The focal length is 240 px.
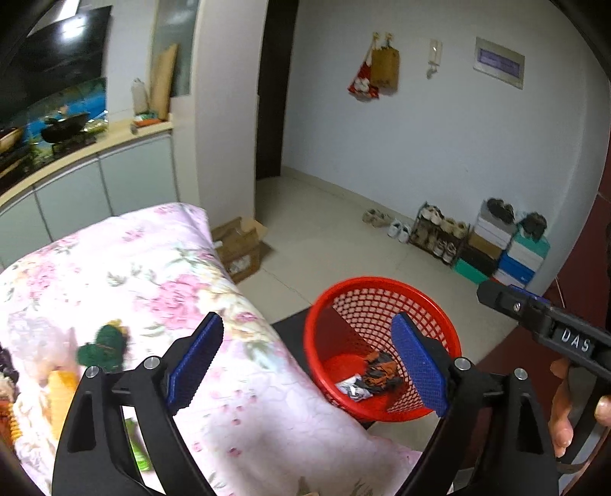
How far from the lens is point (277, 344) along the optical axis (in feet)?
0.74

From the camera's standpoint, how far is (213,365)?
0.18 metres

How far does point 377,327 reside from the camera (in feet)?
1.21

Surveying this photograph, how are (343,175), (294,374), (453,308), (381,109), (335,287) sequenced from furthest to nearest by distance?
1. (343,175)
2. (381,109)
3. (453,308)
4. (335,287)
5. (294,374)

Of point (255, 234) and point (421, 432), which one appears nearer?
point (421, 432)

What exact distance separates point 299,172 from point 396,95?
4.120 ft

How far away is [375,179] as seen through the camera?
1.85 m

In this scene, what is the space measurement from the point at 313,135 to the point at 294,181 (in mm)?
513

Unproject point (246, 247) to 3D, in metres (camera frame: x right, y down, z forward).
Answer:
(-0.280, -0.029, 1.100)

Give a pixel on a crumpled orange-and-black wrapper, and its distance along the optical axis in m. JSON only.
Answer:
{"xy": [380, 368], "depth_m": 0.338}

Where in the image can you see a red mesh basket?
(382, 281)

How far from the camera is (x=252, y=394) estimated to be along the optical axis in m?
0.17

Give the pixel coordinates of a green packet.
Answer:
[138, 446]

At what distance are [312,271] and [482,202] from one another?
1322mm

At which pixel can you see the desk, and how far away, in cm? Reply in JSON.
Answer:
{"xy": [153, 267], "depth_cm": 26.9}

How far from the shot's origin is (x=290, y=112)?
2.03 m

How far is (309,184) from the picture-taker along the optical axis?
2.30 m

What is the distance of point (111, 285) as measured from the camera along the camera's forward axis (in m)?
0.23

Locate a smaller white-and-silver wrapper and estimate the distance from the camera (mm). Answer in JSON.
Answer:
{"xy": [353, 389], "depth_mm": 322}

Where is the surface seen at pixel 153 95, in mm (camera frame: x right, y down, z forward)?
(-795, -827, 832)

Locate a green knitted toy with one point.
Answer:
(105, 343)

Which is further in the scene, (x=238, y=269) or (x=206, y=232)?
(x=238, y=269)

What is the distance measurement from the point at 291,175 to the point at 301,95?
85.5cm
